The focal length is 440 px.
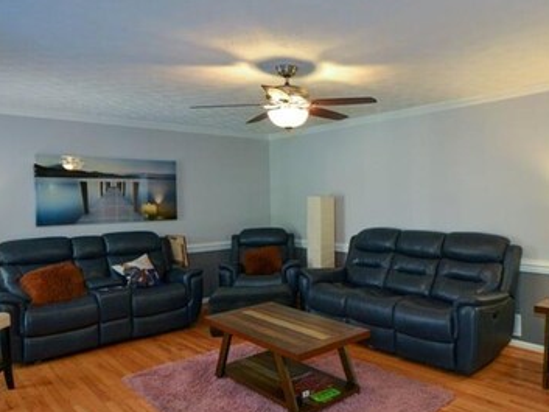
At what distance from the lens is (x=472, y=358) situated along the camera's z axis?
3.14 meters

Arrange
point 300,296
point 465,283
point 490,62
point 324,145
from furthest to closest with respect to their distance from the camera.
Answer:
point 324,145, point 300,296, point 465,283, point 490,62

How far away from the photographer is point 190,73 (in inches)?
134

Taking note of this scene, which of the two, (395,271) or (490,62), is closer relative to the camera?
(490,62)

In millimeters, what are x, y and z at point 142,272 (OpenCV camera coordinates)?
(-1311, 682, 4821)

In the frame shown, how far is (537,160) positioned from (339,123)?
245 cm

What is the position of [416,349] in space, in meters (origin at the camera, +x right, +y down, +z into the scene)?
(1.17, 1.17, 3.46)

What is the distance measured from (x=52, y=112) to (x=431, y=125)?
396 centimetres

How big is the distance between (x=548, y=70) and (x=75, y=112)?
4.60m

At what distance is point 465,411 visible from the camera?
2735 mm

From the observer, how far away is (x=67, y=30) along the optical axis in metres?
2.66

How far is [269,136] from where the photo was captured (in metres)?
6.43

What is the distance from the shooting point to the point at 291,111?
9.84ft

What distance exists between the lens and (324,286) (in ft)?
14.4

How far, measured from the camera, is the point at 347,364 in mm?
3090

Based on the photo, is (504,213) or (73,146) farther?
(73,146)

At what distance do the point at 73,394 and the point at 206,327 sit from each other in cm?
163

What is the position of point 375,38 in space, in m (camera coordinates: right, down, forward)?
(0.62, -1.01, 2.53)

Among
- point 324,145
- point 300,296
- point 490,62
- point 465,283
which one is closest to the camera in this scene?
point 490,62

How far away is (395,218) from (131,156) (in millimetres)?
3175

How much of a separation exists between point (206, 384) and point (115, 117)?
318cm

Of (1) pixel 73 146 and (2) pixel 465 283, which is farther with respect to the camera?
(1) pixel 73 146

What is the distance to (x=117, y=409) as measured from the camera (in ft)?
10.4
